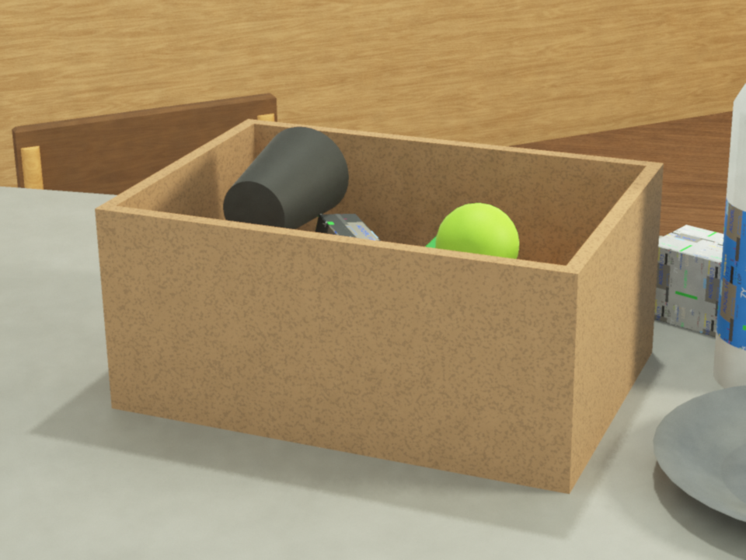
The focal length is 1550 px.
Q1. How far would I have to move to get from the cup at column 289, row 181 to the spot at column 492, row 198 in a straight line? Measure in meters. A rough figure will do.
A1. approx. 0.2 meters

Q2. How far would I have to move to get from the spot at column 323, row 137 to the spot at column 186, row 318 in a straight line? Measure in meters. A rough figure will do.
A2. approx. 0.2 meters

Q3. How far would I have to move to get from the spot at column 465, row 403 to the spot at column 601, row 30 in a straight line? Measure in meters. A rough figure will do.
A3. approx. 4.1 meters

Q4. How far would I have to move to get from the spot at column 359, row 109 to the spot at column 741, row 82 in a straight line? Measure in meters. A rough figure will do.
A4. approx. 1.5 meters

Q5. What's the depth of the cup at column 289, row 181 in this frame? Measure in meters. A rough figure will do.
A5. approx. 1.2 meters

